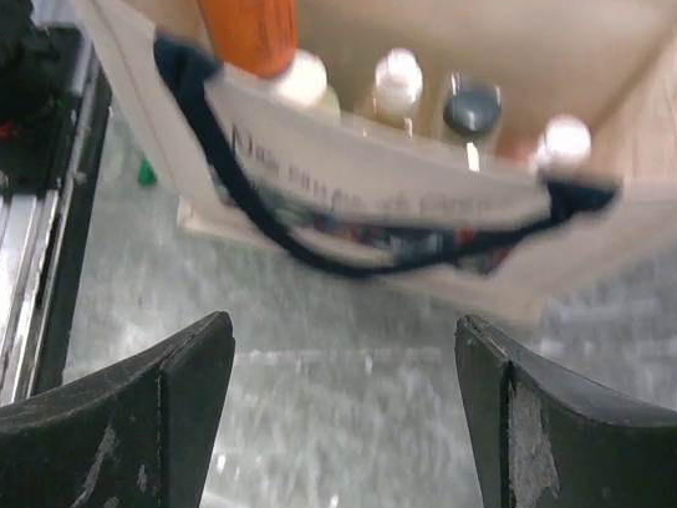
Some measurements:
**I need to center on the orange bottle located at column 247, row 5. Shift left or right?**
left

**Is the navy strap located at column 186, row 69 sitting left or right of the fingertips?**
left

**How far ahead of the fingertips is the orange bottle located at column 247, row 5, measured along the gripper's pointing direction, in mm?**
189

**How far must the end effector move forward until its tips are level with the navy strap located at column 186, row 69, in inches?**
4.9

